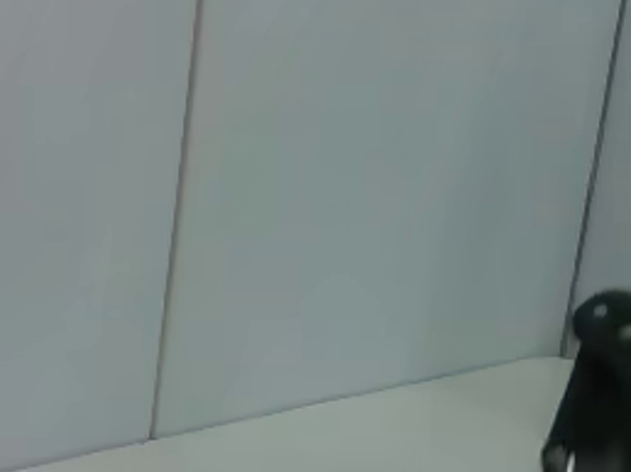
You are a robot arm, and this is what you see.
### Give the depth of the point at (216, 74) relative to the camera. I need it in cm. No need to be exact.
Maybe 62 centimetres.

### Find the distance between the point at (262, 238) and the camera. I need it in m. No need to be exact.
I'd say 0.67 metres.

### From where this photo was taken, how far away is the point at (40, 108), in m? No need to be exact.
It's roughly 0.55 metres from the lens.

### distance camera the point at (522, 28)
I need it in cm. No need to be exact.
That's 82 centimetres.

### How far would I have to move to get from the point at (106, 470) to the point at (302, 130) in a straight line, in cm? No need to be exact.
roughly 18 centimetres

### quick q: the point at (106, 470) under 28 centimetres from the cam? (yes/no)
No.

